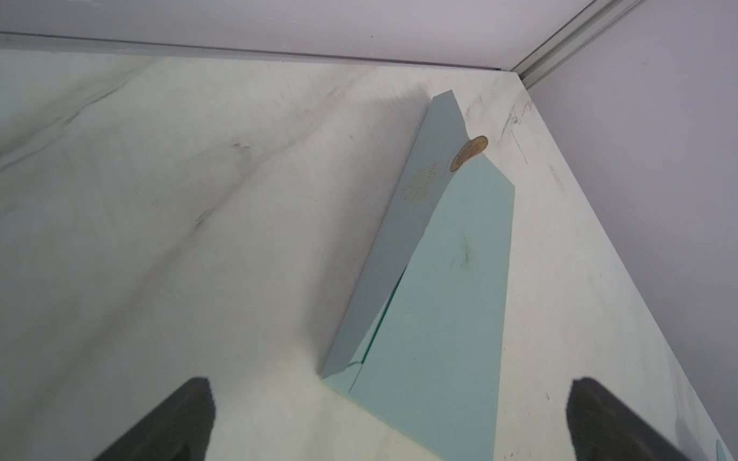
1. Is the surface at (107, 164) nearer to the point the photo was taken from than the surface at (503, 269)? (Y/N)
Y
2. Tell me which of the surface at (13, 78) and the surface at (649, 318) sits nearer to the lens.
the surface at (13, 78)
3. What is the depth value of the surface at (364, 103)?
around 25 centimetres
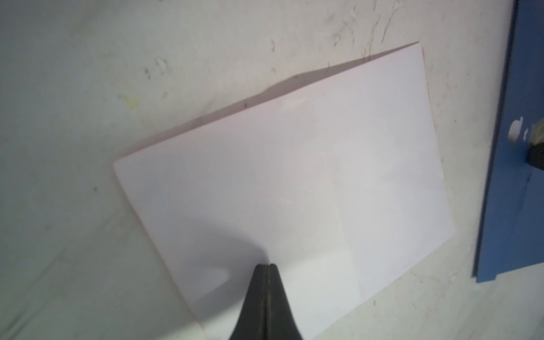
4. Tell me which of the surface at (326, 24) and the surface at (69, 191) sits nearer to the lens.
the surface at (69, 191)
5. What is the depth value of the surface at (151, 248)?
around 8 centimetres
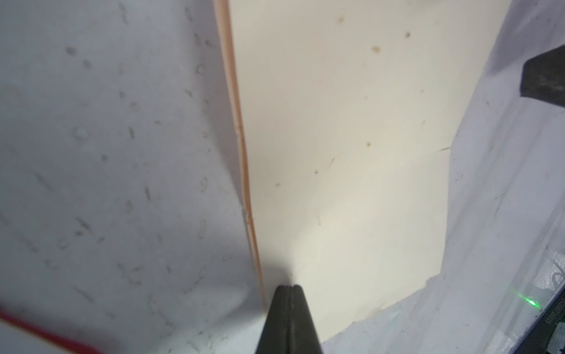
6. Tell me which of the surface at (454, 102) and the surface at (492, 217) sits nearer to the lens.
the surface at (454, 102)
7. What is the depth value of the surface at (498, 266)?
around 17 centimetres
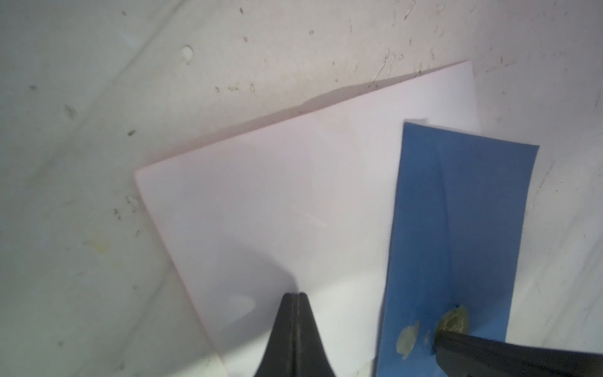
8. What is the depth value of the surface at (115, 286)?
around 8 centimetres
